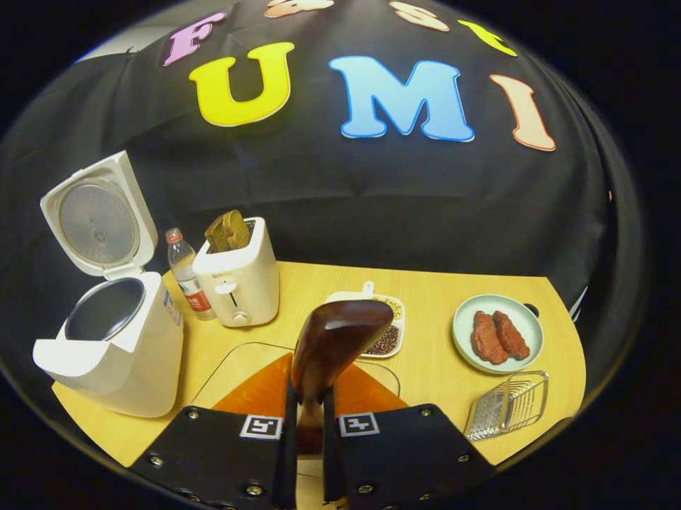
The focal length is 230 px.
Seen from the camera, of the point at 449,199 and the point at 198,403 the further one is the point at 449,199.
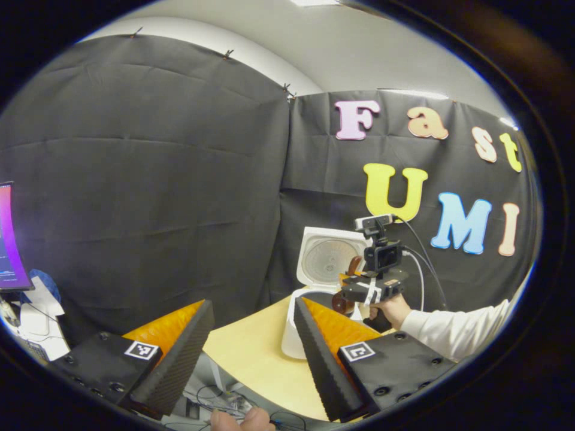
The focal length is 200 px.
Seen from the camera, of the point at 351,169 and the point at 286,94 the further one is the point at 286,94.
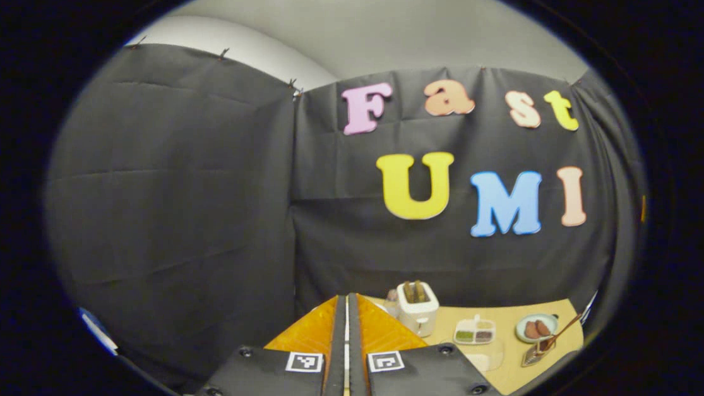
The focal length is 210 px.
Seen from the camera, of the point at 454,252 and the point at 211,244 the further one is the point at 454,252.
